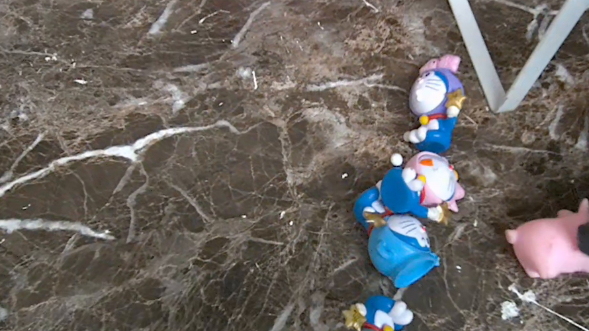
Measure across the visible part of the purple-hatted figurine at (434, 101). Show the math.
True size ≈ 2.8 cm
Edge pixels: (410, 94), (460, 109)
Apparent size = √((460 − 410)² + (109 − 94)²) = 52 px
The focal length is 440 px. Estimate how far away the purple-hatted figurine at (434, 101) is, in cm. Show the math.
Distance = focal length × true size ÷ apparent size = 440 × 2.8 ÷ 52 = 23.7 cm
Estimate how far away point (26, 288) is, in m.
0.218
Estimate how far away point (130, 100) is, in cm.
26.2
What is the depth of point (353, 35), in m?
0.286
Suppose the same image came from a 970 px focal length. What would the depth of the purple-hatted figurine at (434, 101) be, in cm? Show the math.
Distance = focal length × true size ÷ apparent size = 970 × 2.8 ÷ 52 = 52.2 cm
